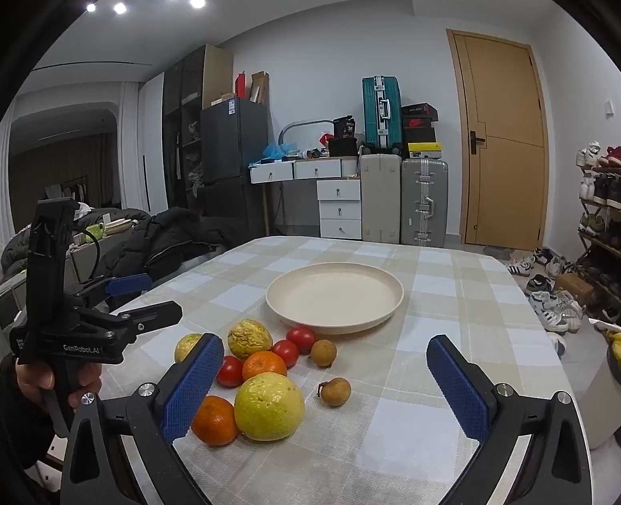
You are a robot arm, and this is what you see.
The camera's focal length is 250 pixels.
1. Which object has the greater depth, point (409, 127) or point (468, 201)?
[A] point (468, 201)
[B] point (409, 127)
[A]
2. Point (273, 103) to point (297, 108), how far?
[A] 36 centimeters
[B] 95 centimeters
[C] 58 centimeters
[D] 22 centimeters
[A]
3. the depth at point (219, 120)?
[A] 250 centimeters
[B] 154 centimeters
[A]
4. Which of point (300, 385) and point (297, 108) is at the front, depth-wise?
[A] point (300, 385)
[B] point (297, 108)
[A]
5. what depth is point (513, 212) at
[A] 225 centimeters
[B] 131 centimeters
[A]
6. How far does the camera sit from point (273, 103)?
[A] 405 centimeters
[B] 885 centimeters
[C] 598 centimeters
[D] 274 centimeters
[D]
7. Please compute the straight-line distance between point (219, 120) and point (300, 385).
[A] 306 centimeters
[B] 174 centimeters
[A]
